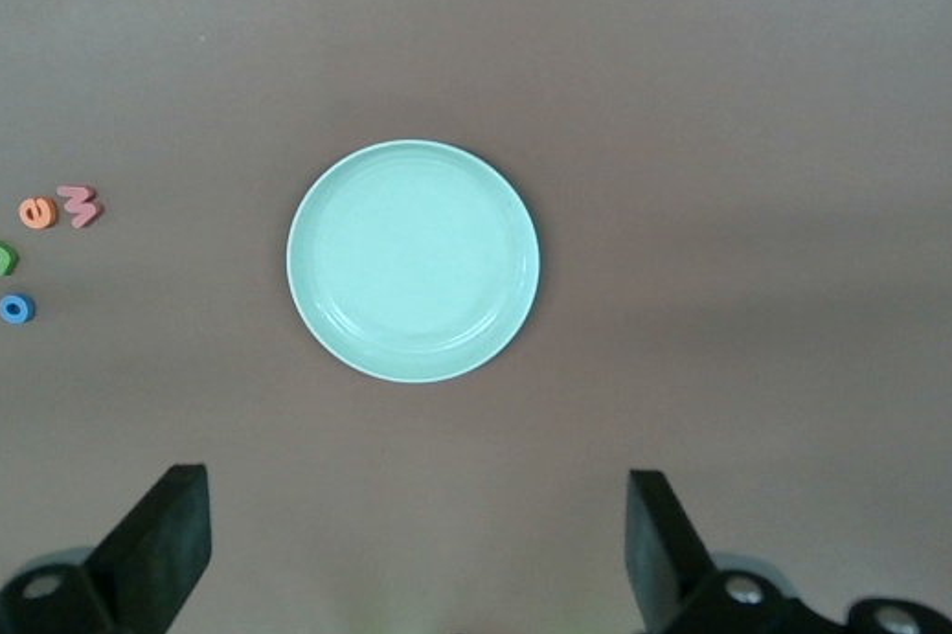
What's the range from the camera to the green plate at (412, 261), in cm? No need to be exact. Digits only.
58
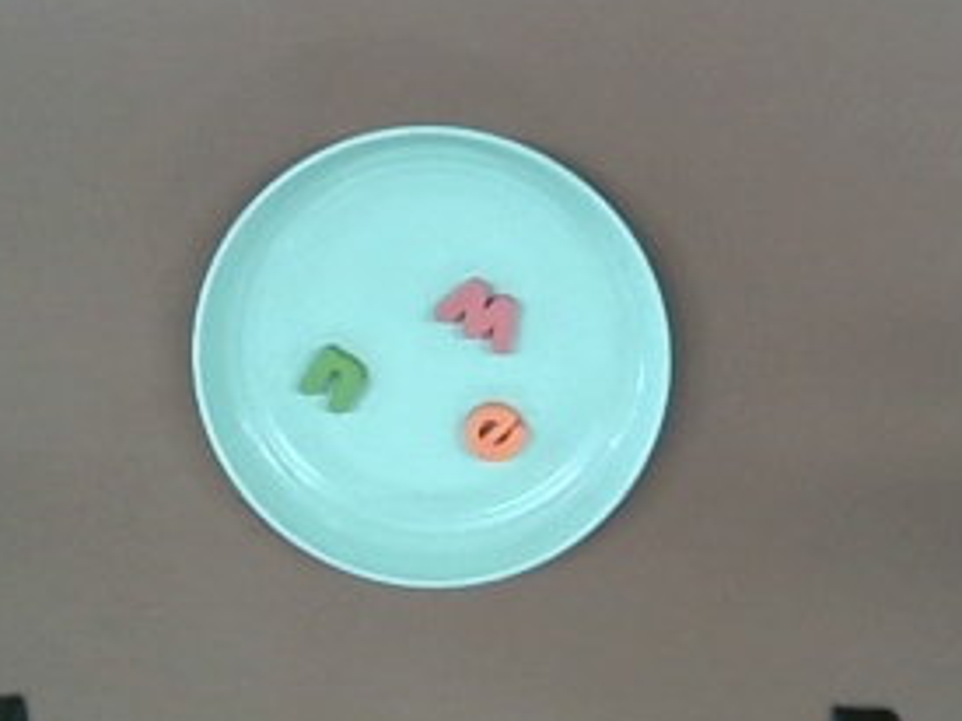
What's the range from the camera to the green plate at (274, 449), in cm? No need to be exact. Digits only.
59
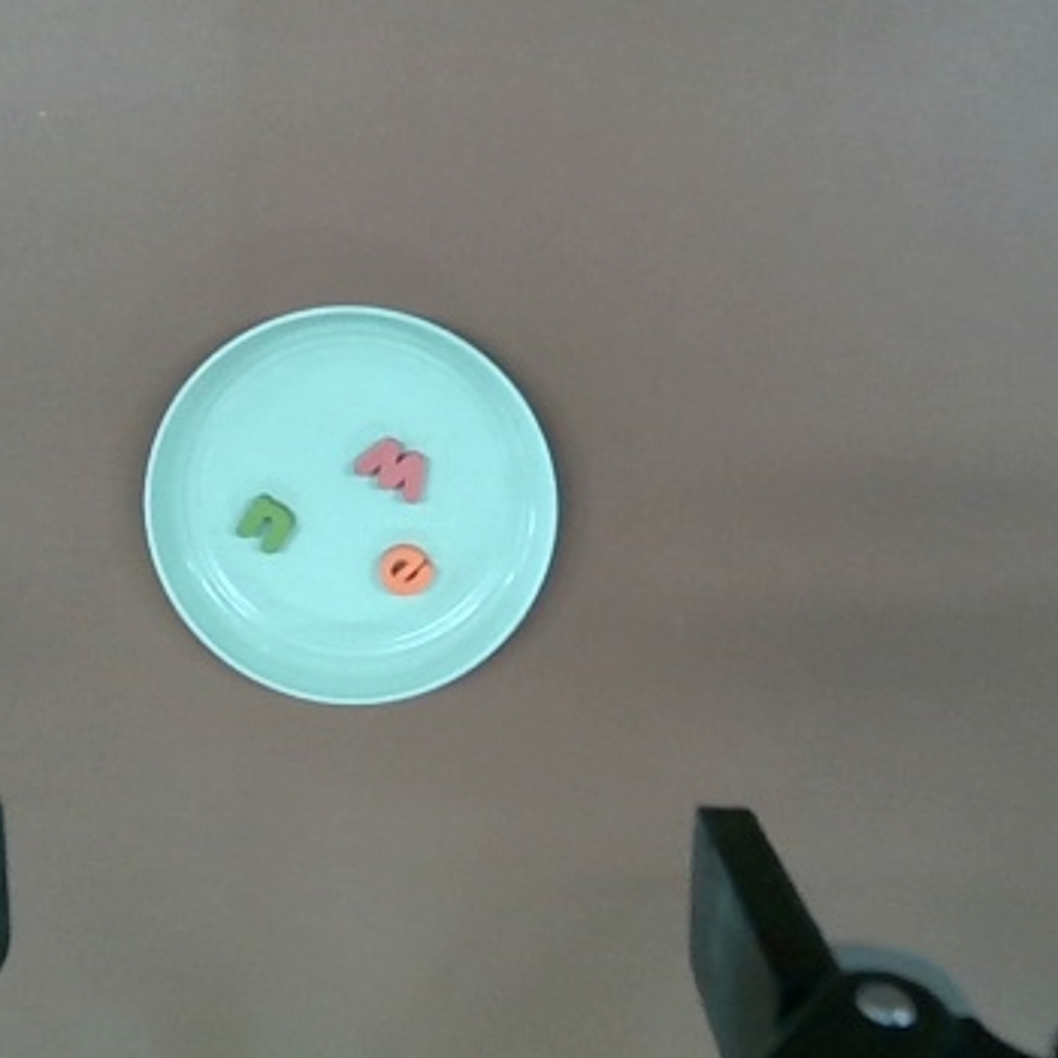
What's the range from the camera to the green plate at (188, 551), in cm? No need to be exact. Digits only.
58
